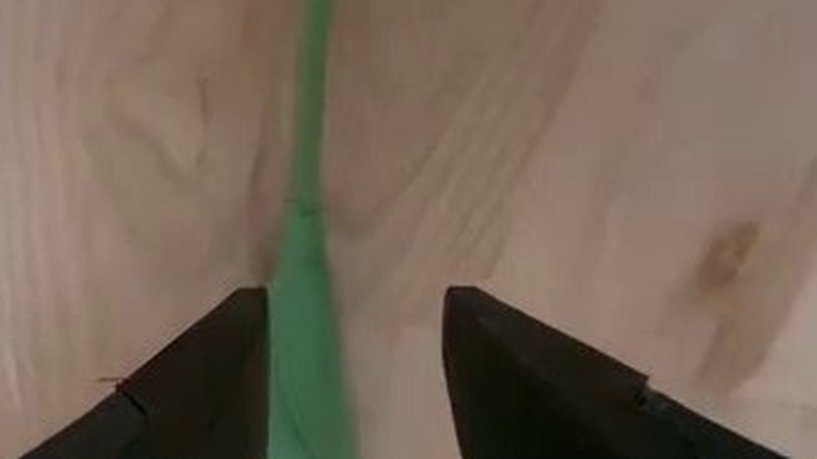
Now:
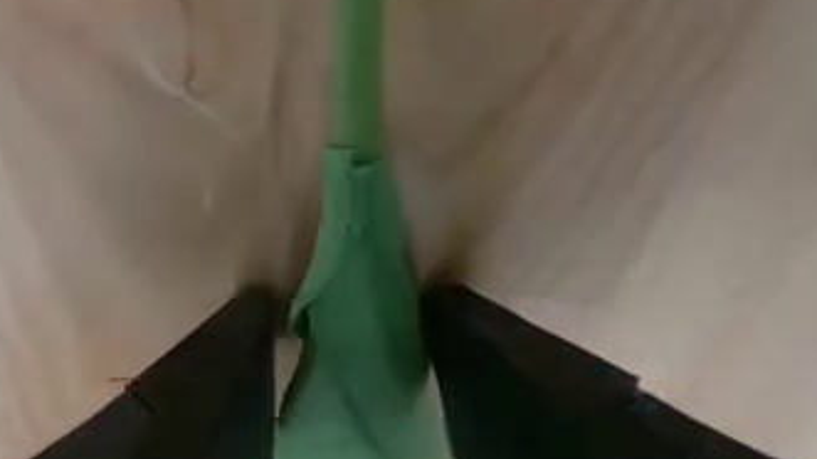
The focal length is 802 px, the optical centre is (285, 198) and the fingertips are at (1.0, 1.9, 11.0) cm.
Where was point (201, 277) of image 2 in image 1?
[194, 303]
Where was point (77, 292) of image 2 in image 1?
[101, 319]
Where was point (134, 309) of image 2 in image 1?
[141, 331]
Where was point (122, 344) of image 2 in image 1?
[127, 360]
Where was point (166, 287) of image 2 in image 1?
[167, 313]
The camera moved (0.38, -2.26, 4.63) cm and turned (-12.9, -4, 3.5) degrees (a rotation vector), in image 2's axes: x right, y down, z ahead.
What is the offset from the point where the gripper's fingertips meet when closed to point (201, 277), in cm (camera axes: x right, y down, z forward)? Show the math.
Match in image 1: (194, 303)
Lens distortion: small
With the camera's turn undone = (194, 303) rotated by (12.9, 4, -3.5) degrees = (252, 125)
Shift in y = 125 - 277 = -152 px
Pixels from centre = 125 - 198 = -73 px
Depth = (focal length * move down - pixels from centre * move ahead) / shift = (802 * (-2.26) - (-73) * 4.63) / (-152) = (-1812.52 - (-337.99)) / (-152) = -1474.53 / (-152) = 9.7 cm
Right of the camera = (x - centre x) * depth / focal length = (201 - 285) * 9.7 / 802 = -1.0 cm
Down from the camera = (y - centre y) * depth / focal length = (277 - 198) * 9.7 / 802 = 1.0 cm
From the fingertips = (right, down, depth) - fingertips = (-1.0, 1.0, 9.7) - (1.0, 1.9, 11.0) = (-2.0, -0.9, -1.3) cm
Between the fingers? maybe
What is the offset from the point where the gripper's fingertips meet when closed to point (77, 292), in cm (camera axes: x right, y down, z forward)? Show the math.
Match in image 1: (101, 319)
Lens distortion: small
With the camera's turn undone = (101, 319) rotated by (12.9, 4, -3.5) degrees = (163, 146)
Shift in y = 146 - 292 = -146 px
Pixels from centre = 146 - 198 = -52 px
Depth = (focal length * move down - pixels from centre * move ahead) / shift = (802 * (-2.26) - (-52) * 4.63) / (-146) = (-1812.52 - (-240.76)) / (-146) = -1571.76 / (-146) = 10.8 cm
Right of the camera = (x - centre x) * depth / focal length = (77 - 285) * 10.8 / 802 = -2.8 cm
Down from the camera = (y - centre y) * depth / focal length = (292 - 198) * 10.8 / 802 = 1.3 cm
From the fingertips = (right, down, depth) - fingertips = (-2.8, 1.3, 10.8) - (1.0, 1.9, 11.0) = (-3.8, -0.6, -0.2) cm
Between the fingers? maybe
